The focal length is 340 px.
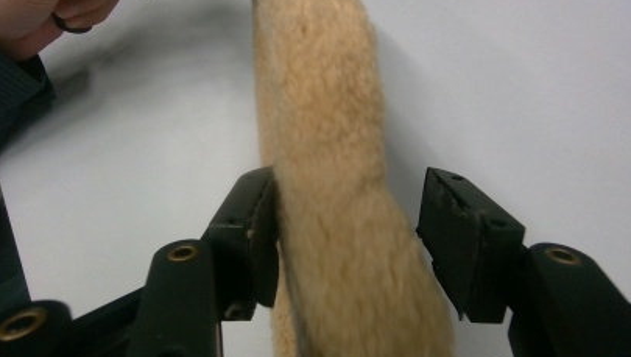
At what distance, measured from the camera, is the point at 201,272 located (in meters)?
0.063

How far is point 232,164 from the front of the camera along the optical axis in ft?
0.729

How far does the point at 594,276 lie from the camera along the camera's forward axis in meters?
0.061

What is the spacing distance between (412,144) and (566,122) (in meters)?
0.101

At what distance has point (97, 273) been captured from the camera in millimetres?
198

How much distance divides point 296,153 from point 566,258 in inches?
2.56

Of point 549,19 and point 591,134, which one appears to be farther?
point 549,19

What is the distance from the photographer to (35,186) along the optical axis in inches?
8.90

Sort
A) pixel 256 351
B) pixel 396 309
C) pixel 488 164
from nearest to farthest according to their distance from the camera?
pixel 396 309 → pixel 256 351 → pixel 488 164

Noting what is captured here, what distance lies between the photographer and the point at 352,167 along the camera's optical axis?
91 millimetres

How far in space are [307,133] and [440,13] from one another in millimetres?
232

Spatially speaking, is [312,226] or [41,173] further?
[41,173]

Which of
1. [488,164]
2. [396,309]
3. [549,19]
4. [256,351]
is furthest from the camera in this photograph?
[549,19]

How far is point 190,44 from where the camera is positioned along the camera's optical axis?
0.891ft

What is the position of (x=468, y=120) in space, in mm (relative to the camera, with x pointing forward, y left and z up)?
(224, -101, 38)

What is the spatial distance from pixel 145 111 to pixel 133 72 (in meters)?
0.042

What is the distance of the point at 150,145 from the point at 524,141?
24.8cm

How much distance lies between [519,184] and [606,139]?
0.219 feet

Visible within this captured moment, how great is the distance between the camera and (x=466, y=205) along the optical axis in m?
0.079

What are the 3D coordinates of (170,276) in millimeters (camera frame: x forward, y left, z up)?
(62, 27, -18)

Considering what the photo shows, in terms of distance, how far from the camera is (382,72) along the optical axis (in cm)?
24.6

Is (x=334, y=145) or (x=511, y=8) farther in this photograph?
(x=511, y=8)

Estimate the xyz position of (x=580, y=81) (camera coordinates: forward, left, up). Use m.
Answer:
(0.230, -0.182, 0.066)
